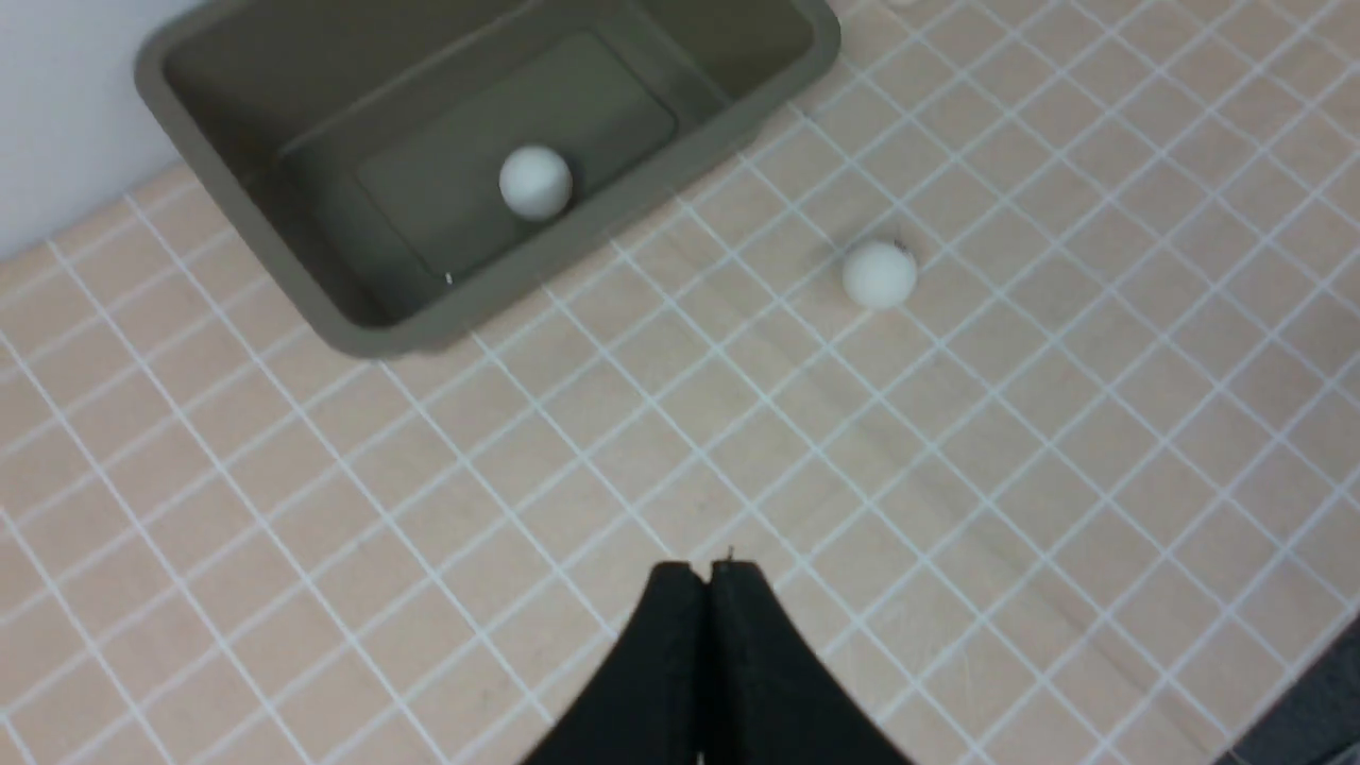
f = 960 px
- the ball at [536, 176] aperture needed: 0.039 m
